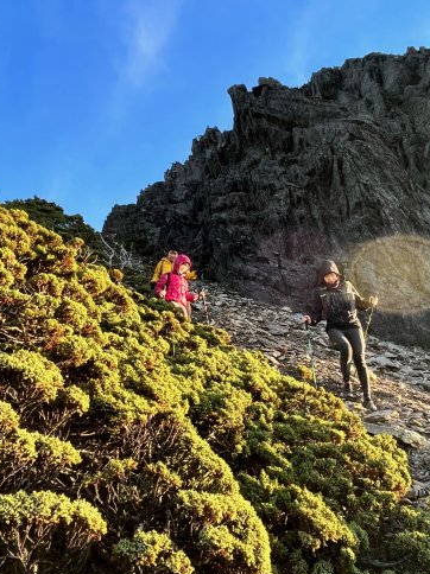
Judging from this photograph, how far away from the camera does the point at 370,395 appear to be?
402 inches

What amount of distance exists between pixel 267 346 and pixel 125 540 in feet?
35.4

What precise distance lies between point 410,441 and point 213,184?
26705 mm

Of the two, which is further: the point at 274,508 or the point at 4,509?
the point at 274,508

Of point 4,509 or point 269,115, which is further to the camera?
point 269,115

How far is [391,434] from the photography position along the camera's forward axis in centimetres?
844

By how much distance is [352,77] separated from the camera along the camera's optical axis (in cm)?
5273

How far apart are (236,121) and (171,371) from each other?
3278 cm

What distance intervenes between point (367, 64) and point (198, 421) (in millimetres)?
57295

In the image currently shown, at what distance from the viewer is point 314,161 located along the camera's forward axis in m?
27.7

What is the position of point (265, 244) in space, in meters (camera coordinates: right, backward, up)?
(3.08, -26.79, 2.58)

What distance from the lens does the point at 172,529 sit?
437 cm

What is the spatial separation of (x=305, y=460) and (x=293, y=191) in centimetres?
2232

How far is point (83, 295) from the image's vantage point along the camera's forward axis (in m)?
8.41

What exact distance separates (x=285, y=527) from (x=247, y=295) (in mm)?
19971

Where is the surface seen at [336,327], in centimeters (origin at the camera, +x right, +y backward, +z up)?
(296, -1075, -99)

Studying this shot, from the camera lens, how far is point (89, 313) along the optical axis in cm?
813

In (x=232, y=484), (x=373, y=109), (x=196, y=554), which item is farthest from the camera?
(x=373, y=109)

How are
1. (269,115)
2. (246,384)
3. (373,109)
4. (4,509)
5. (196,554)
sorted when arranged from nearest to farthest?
(4,509) < (196,554) < (246,384) < (269,115) < (373,109)

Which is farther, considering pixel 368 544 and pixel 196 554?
pixel 368 544

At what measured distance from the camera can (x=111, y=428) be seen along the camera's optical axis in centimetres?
526

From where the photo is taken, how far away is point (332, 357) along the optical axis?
1478 centimetres

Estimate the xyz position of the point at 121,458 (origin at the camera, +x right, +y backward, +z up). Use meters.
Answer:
(-1.08, -5.14, -1.99)
